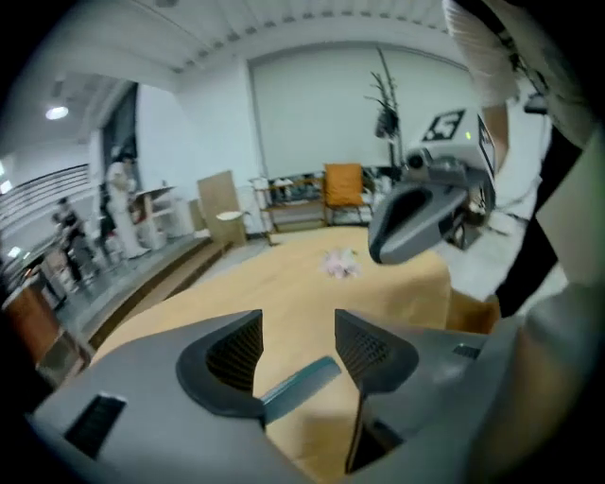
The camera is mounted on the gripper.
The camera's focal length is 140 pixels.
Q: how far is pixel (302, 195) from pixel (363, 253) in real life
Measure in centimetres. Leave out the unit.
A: 159
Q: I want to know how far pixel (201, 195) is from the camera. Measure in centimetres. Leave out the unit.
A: 174
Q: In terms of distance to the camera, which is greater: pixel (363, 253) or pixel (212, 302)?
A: pixel (363, 253)
